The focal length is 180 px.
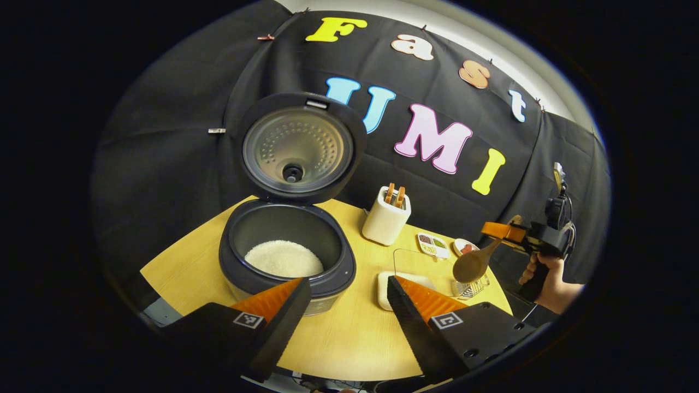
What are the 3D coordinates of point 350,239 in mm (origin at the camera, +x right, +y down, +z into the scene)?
(5, 152, 571)

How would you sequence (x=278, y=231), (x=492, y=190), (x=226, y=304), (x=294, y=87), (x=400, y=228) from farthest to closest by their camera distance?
(x=492, y=190)
(x=294, y=87)
(x=400, y=228)
(x=278, y=231)
(x=226, y=304)

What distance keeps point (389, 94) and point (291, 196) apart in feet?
2.297

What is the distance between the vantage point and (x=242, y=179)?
0.292 meters

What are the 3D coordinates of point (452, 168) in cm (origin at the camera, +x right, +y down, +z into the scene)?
(52.5, -17.9, 76.3)

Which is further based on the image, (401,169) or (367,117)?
(401,169)

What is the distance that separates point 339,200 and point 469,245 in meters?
0.738

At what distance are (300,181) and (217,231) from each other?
0.301 meters

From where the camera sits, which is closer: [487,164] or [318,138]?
[318,138]

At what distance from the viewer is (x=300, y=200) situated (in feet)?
1.211

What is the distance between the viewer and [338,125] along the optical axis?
26.3 centimetres

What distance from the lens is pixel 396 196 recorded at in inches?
23.92

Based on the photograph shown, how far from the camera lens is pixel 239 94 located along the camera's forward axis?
0.617m

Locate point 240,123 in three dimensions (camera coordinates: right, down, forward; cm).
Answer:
(-16.9, -13.5, 20.9)

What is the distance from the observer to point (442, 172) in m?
0.782

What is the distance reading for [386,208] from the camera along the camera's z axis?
538 mm

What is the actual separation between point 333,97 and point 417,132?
436 mm

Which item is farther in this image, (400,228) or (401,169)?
(401,169)

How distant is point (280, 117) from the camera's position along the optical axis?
0.230 metres

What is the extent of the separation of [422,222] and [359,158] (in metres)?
0.718

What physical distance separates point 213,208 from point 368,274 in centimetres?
89.5

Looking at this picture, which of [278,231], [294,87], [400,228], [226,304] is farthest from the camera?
[294,87]

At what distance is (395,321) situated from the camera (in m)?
0.297
